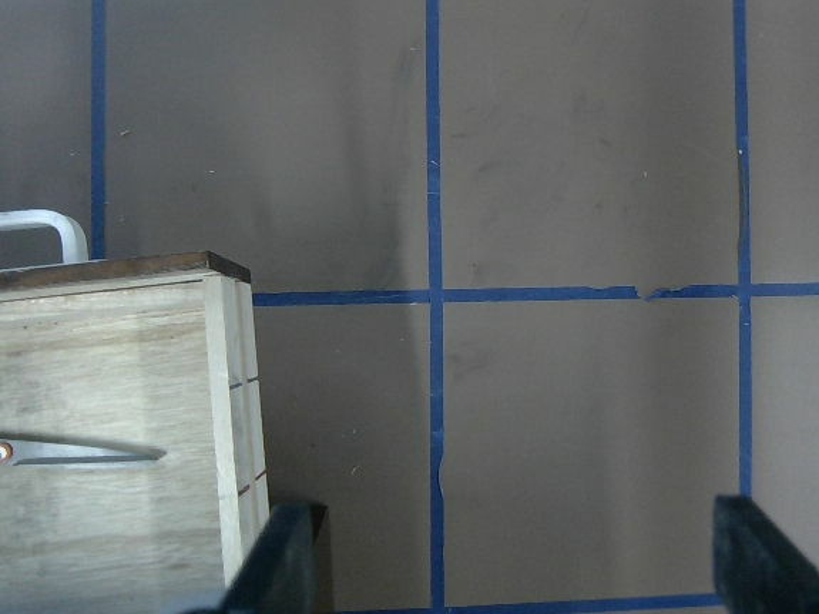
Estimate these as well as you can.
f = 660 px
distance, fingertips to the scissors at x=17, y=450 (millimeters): 322
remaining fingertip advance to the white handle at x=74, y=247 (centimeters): 19
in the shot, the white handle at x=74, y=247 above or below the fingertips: above
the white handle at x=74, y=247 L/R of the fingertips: left
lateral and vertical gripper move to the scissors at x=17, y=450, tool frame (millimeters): left by 254 / down by 58
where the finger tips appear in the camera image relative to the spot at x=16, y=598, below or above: above
